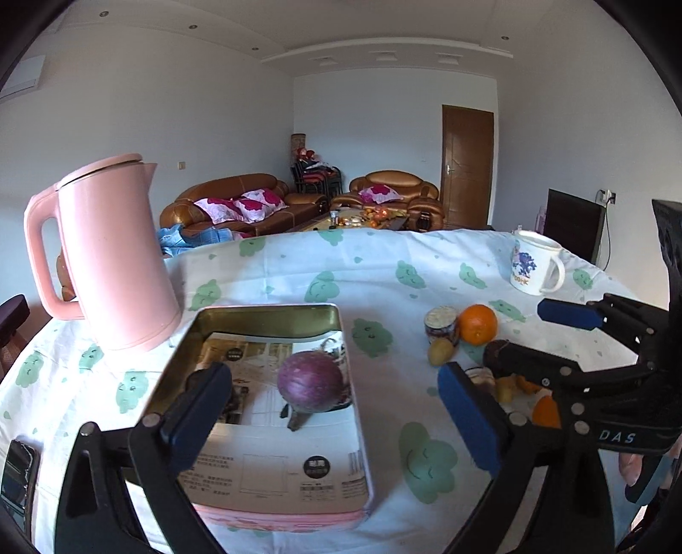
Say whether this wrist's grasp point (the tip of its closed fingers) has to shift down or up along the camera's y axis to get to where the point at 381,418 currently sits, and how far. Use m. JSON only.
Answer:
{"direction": "down", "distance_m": 0.067}

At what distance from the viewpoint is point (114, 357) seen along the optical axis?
0.230 meters

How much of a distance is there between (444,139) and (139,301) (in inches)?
174.97

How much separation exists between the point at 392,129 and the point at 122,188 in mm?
4366

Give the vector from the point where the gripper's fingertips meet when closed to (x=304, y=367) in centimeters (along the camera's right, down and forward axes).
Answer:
(-2.0, 1.8, 4.5)

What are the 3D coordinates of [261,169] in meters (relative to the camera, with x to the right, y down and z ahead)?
(-1.076, -1.813, 3.474)

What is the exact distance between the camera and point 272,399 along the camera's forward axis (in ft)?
0.674

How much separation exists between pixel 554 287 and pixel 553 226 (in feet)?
5.560

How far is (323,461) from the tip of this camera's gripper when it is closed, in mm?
88

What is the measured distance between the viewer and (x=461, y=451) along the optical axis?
0.501 feet

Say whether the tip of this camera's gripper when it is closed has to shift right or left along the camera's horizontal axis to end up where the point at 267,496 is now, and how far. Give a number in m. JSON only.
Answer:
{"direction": "left", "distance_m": 0.044}

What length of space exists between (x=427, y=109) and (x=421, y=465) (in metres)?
4.560

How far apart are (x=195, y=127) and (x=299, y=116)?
2.315 metres

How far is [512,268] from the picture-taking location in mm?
394

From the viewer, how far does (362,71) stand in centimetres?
320.8

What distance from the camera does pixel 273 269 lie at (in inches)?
15.31

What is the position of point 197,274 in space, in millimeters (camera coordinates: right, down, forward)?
(-214, -28, 370)

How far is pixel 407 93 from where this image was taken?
125.88 inches

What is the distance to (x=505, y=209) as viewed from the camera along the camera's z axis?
3049 mm

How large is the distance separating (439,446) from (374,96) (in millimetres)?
4666

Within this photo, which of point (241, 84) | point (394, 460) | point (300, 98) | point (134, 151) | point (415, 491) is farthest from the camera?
point (300, 98)

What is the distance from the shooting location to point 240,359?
0.247 meters

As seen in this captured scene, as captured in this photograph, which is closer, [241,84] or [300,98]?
[241,84]

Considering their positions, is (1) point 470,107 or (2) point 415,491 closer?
(2) point 415,491

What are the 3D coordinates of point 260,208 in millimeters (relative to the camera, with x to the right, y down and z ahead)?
(-775, -874, 2572)

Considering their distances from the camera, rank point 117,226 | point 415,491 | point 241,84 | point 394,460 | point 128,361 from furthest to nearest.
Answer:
1. point 241,84
2. point 128,361
3. point 117,226
4. point 394,460
5. point 415,491

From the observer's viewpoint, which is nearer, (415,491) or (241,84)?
(415,491)
